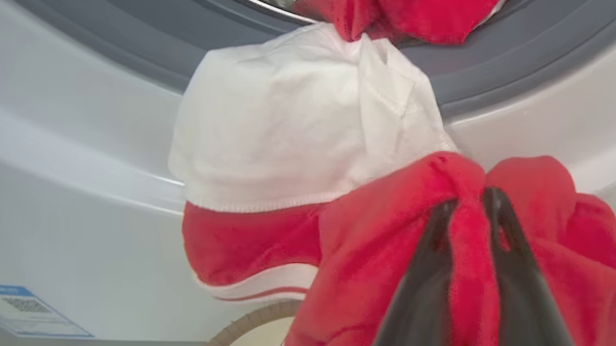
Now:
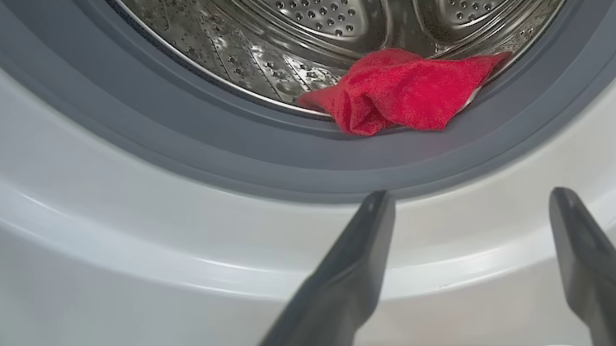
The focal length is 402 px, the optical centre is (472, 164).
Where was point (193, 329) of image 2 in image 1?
[172, 261]
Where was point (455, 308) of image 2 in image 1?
hidden
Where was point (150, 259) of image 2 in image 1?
[116, 179]
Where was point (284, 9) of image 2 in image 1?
out of view
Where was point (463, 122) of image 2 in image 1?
[487, 34]
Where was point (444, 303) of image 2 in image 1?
hidden
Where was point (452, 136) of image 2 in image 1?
[473, 50]
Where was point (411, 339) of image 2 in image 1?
hidden
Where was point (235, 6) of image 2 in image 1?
out of view
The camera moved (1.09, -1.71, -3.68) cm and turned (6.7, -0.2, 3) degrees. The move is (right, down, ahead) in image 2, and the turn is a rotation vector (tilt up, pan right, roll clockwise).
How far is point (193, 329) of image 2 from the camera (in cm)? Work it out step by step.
In image 1: (172, 261)
Lens distortion: too large to triangulate
Depth by eye: about 28.8 cm
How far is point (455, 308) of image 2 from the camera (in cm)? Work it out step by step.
In image 1: hidden, so can't triangulate
Depth by eye: about 31.1 cm
